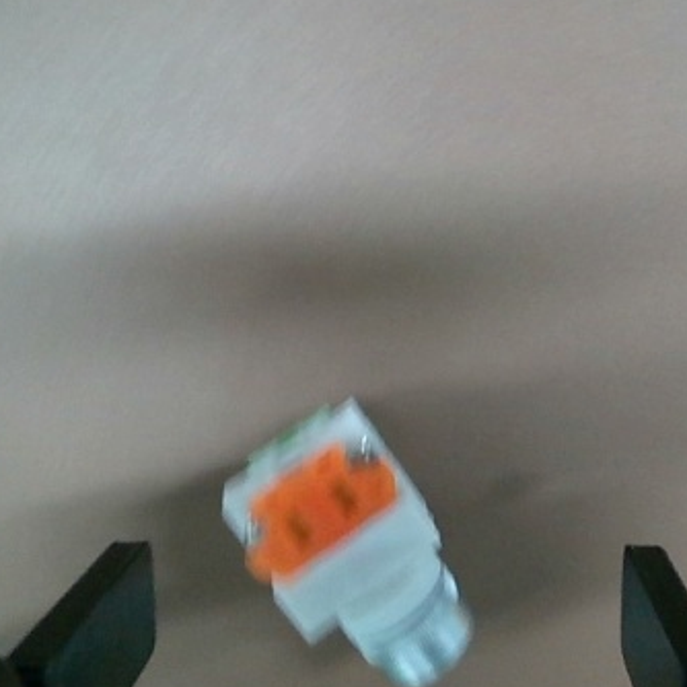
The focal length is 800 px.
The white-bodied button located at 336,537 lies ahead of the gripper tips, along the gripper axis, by 1.9cm.
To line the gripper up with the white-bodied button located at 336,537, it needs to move 1.4cm to the left.
